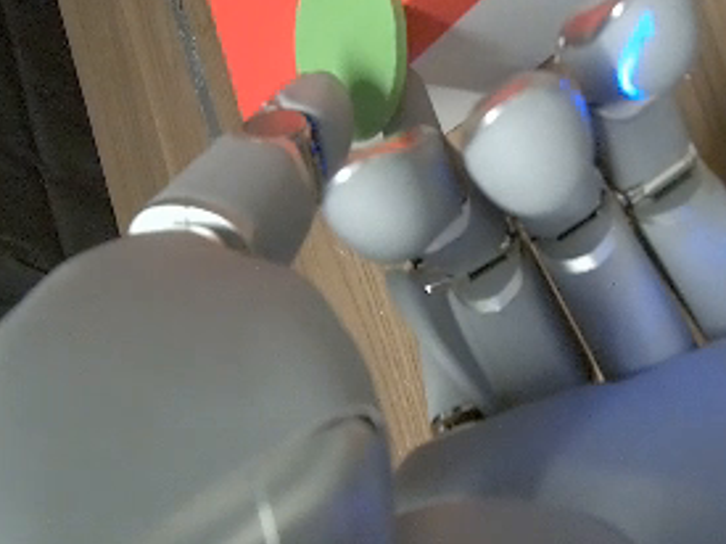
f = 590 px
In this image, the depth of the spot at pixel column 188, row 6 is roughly 41.7 centimeters.
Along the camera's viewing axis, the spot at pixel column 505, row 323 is 9.5 centimeters out.
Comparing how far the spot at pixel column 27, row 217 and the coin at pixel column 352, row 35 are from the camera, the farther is the spot at pixel column 27, row 217.
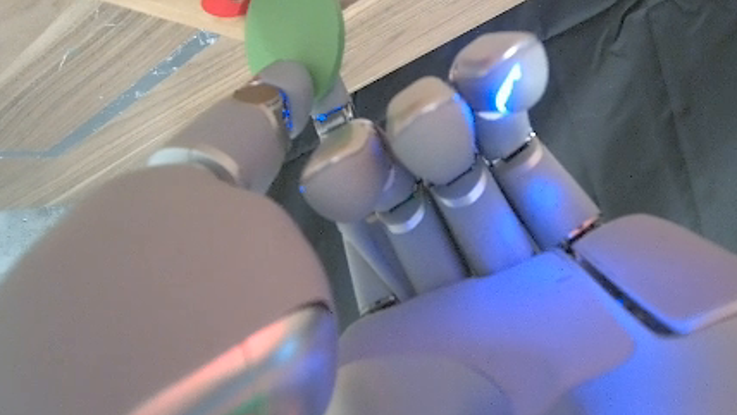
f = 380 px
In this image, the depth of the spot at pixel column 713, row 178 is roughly 36.6 centimeters.
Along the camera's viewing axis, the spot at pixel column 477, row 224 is 8.9 centimeters out.
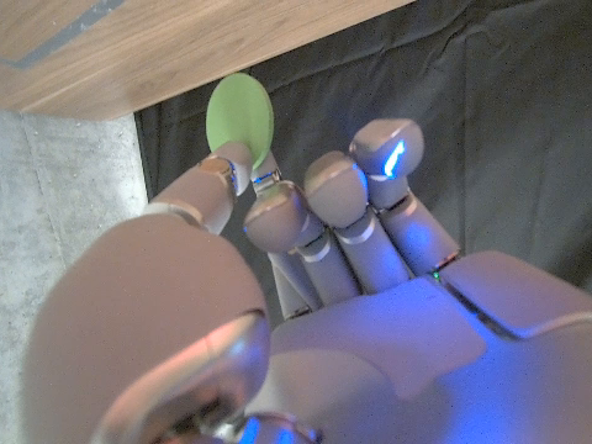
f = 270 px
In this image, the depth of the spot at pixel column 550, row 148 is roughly 39.4 centimeters.
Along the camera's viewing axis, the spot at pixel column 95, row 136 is 71.7 centimeters out.
